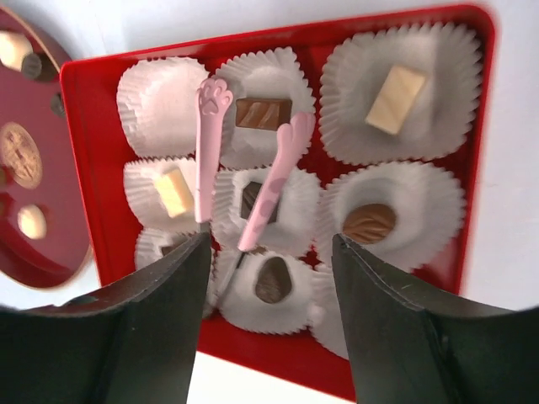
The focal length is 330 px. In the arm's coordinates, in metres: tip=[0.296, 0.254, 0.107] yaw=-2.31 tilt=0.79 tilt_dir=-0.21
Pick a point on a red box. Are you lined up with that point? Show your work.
Red box: at (295, 358)
Spot straight below the gripper: (320, 208)
Gap right in the image ≈ -0.008 m
Gap up in the image ≈ -0.099 m
Image right, in the arm's axes = (cos(yaw), sin(yaw)) = (cos(-2.31), sin(-2.31)) = (-0.674, -0.739)
Image up, in the arm's axes = (-sin(yaw), cos(yaw)) = (0.739, -0.674)
Move = gap right × image right + gap up × image up = -0.008 × (-0.674, -0.739) + (-0.099) × (0.739, -0.674) = (-0.068, 0.073) m
New position = tip + move = (0.296, 0.254) + (-0.068, 0.073) = (0.228, 0.327) m
Length of the move = √((-0.068)² + 0.073²) = 0.100 m
Lined up (within 0.02 m)? 0.100 ≥ 0.02, so no
